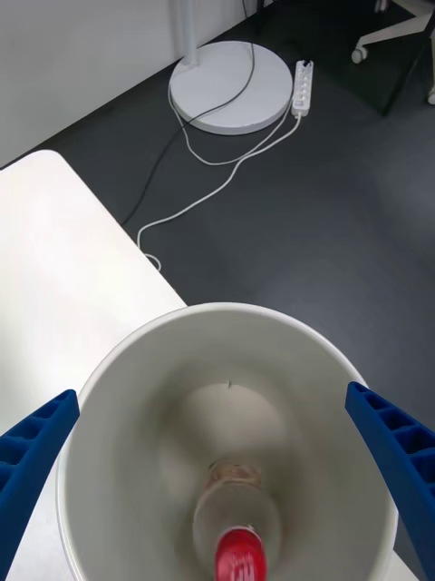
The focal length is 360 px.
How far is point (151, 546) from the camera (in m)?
0.282
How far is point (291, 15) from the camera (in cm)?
193.2
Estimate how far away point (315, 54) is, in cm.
179.6
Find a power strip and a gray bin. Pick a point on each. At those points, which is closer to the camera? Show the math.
Power strip: pixel (303, 85), depth ≈ 162.5 cm
Gray bin: pixel (135, 408), depth ≈ 32.5 cm
Depths: 32.5 < 162.5
Closer: gray bin
